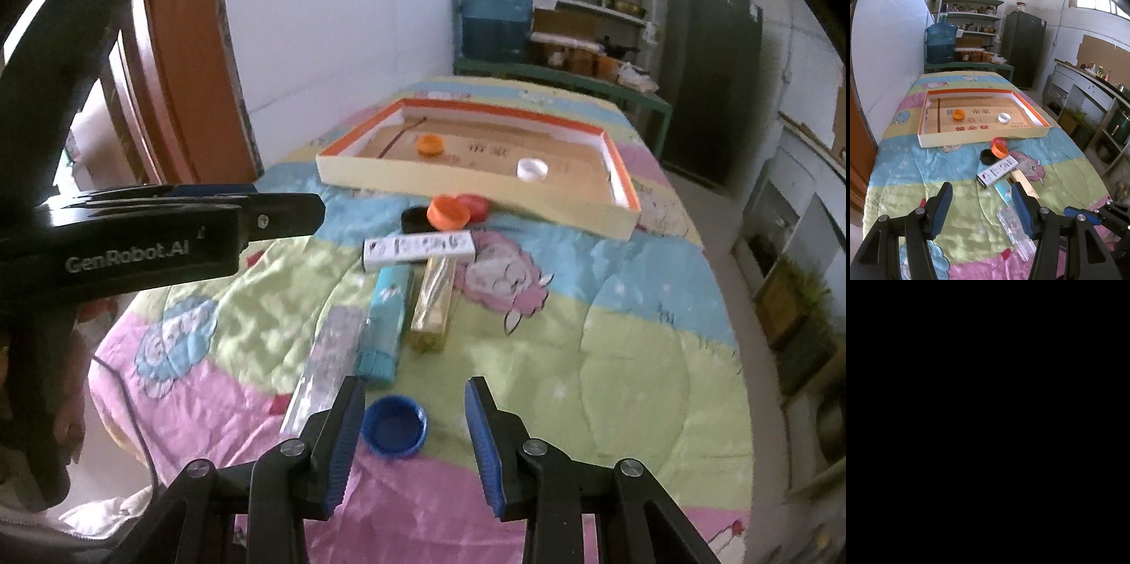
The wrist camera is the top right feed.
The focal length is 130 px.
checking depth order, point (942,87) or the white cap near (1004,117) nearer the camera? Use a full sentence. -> Looking at point (942,87) and the white cap near (1004,117), what sits nearer the lens is the white cap near (1004,117).
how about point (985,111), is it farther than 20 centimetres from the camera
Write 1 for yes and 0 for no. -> 1
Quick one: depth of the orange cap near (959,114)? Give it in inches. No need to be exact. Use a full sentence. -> From the viewpoint of this photo, the orange cap near (959,114) is 12 inches away.
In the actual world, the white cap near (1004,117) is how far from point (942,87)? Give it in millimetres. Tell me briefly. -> Straight-line distance, the white cap near (1004,117) to point (942,87): 319 millimetres.
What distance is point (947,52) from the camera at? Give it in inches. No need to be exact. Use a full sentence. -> From where the picture was taken, point (947,52) is about 36 inches away.
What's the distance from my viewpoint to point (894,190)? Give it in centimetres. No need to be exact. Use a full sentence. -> Relative to the camera, point (894,190) sits at a depth of 16 centimetres.
